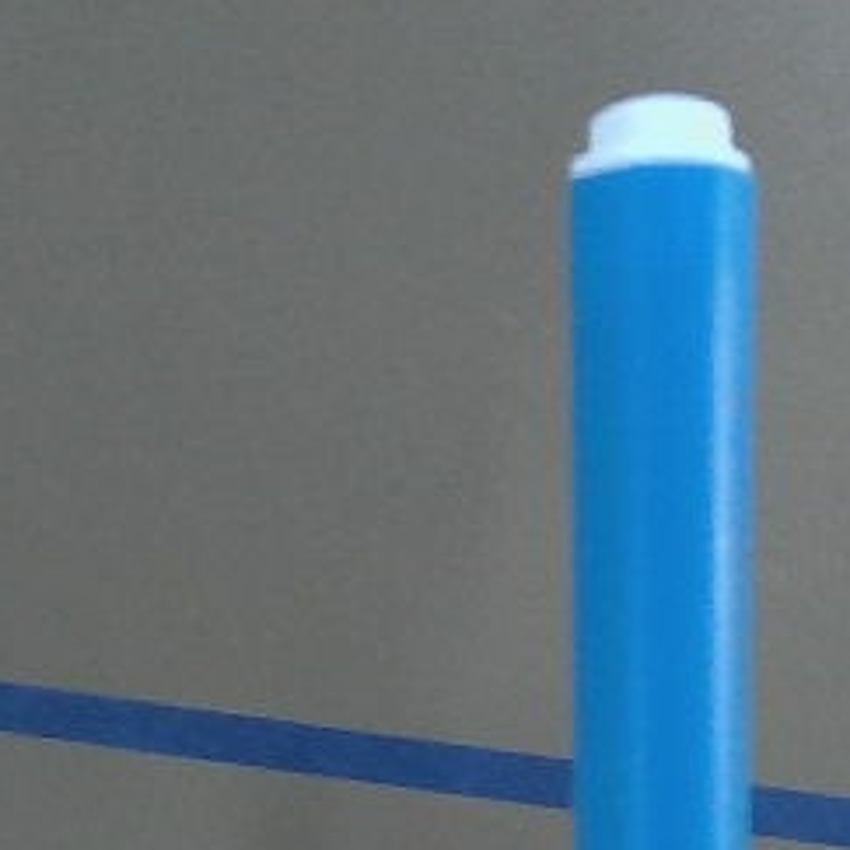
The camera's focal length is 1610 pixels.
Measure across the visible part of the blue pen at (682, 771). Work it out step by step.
Actual size ≈ 1.3 cm
Opposite edges: (578, 771), (750, 771)
Size in the image = 750 - 578 = 172 px
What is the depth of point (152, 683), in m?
0.309
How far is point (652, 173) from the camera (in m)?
0.110
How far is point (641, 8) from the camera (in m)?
0.303
